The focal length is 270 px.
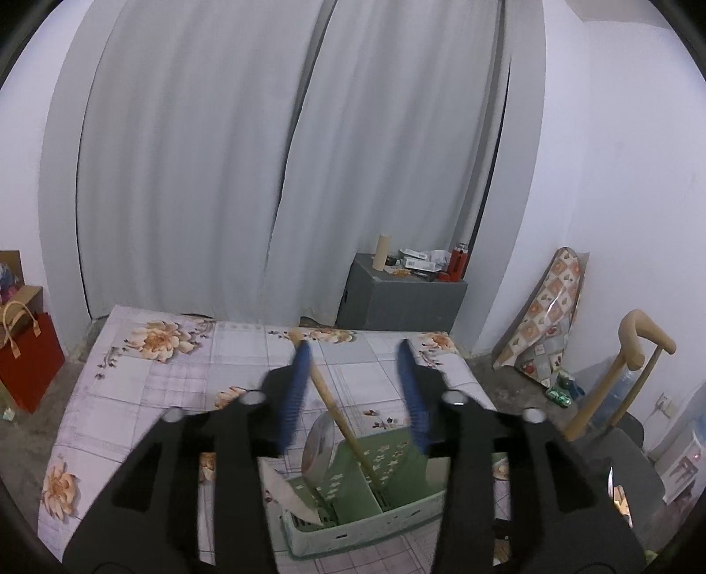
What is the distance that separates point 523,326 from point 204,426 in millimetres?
1603

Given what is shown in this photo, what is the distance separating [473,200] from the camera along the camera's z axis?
141.4cm

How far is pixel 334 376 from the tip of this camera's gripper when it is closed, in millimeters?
322

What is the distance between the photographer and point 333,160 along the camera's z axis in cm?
106.7

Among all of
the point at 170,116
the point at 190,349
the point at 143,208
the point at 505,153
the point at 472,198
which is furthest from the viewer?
the point at 472,198

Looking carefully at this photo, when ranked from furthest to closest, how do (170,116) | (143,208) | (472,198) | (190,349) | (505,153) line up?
(472,198), (505,153), (143,208), (170,116), (190,349)

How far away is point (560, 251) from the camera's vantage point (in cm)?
130.9

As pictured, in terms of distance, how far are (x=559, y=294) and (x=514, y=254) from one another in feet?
1.346

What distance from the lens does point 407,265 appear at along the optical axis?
4.261 ft

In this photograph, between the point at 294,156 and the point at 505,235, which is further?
the point at 505,235

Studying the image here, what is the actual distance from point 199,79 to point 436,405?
1.242m

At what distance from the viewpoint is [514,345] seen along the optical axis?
128.6cm

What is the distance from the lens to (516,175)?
3.772 feet

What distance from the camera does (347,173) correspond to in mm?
1139

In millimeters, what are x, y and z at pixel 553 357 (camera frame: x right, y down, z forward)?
(1117, 434, 1169)

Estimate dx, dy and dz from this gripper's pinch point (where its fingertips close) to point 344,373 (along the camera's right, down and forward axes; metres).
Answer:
(-0.016, 0.123, 0.310)

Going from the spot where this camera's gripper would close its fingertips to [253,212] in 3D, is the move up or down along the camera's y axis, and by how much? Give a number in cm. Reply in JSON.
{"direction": "up", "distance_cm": 31.1}

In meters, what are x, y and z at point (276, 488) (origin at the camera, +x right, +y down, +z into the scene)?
(-0.039, 0.104, 0.102)

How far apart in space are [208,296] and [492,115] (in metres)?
1.806

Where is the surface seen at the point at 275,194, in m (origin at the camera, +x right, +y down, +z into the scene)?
(-0.314, -0.341, 1.016)

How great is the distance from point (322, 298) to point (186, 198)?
81.3 cm

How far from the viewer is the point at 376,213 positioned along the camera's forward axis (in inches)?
49.45

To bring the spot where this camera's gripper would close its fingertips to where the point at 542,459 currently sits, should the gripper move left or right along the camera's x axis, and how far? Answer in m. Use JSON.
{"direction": "right", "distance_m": 0.049}

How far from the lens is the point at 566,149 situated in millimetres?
1043

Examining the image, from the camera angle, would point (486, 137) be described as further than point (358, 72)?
Yes

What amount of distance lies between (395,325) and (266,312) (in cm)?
60.7

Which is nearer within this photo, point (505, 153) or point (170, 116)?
point (170, 116)
